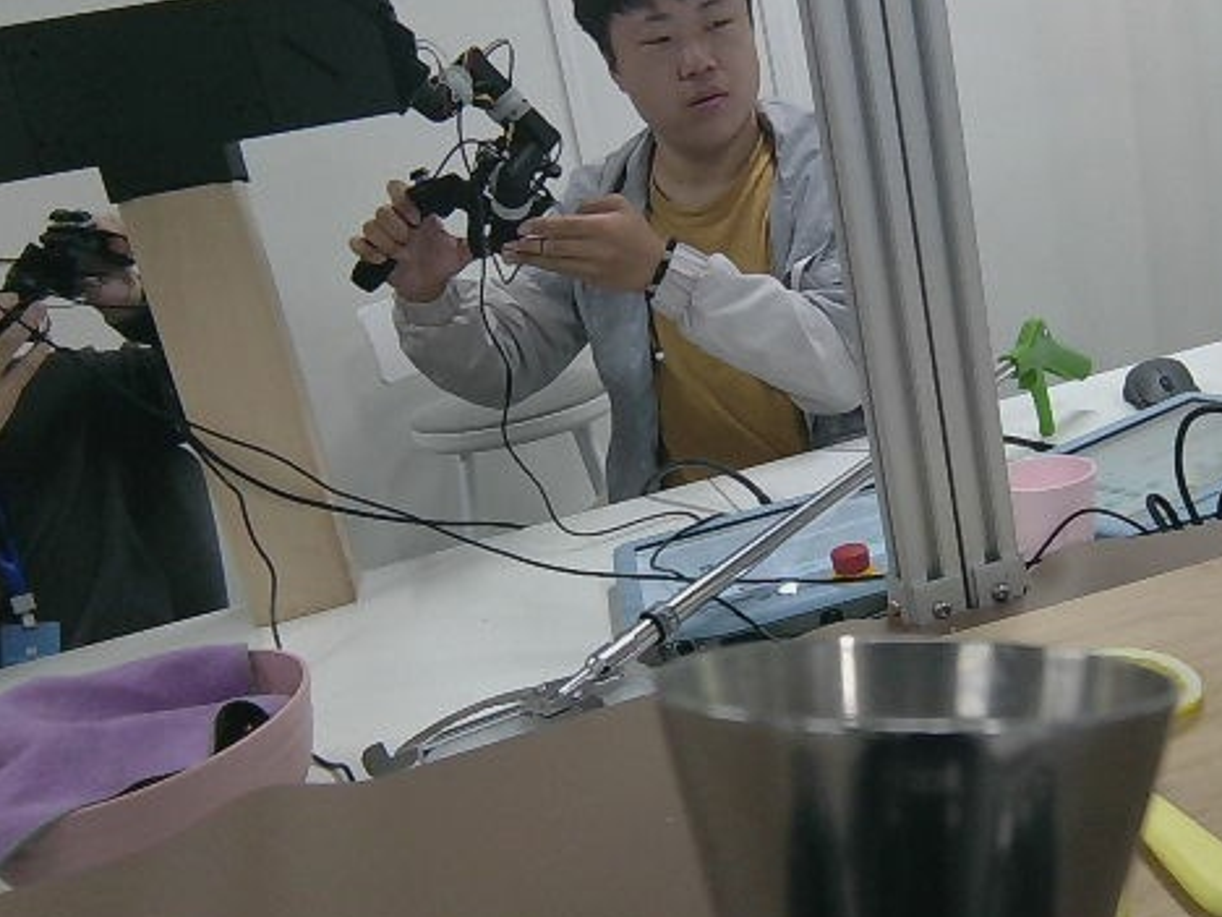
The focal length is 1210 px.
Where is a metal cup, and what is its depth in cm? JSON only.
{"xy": [915, 811], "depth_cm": 17.6}
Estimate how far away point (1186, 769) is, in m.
0.431
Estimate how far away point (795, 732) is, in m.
0.184
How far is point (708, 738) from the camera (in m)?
0.198
